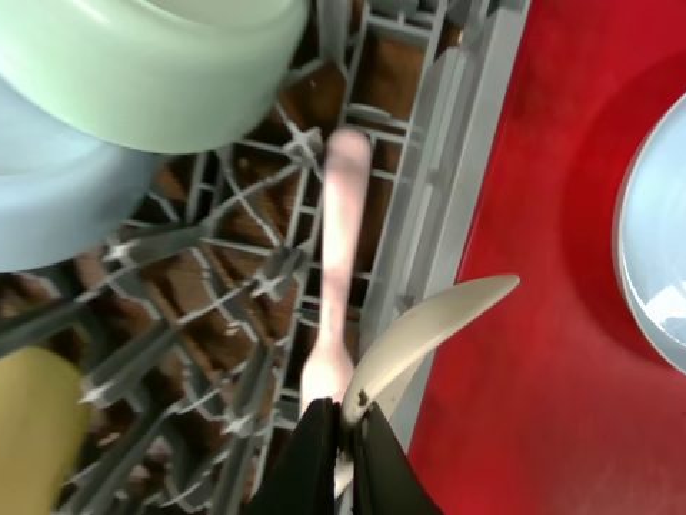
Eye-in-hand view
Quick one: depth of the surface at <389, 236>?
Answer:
It's about 22.5 centimeters away.
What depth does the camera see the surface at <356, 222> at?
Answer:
The camera is 22.3 centimeters from the surface at <356, 222>.
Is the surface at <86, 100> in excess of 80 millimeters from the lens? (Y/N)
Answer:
Y.
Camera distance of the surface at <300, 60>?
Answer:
It's roughly 22.8 centimeters from the lens.
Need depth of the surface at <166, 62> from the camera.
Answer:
Maybe 13.8 centimeters.
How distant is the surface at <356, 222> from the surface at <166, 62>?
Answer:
Looks like 11.2 centimeters.
